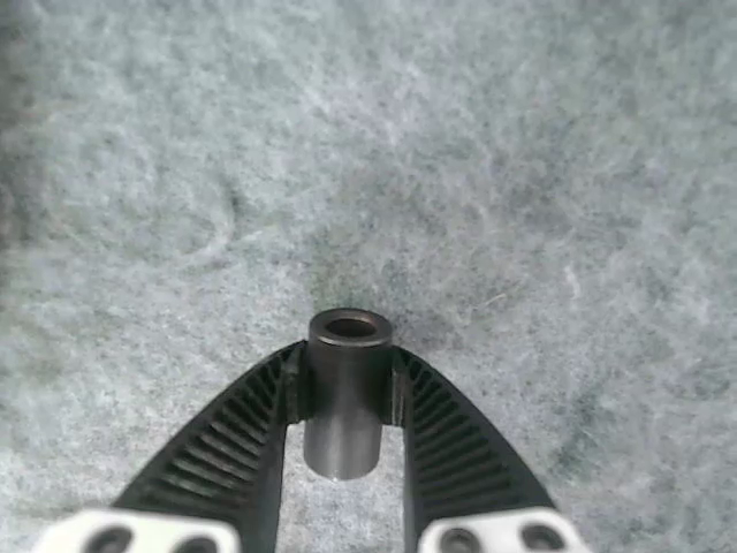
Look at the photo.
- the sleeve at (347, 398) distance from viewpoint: 11.2cm
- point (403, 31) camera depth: 11.1cm
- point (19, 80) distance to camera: 11.5cm
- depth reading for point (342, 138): 11.7cm
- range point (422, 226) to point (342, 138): 2.7cm
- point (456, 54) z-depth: 11.2cm
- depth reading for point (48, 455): 14.3cm
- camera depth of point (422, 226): 12.2cm
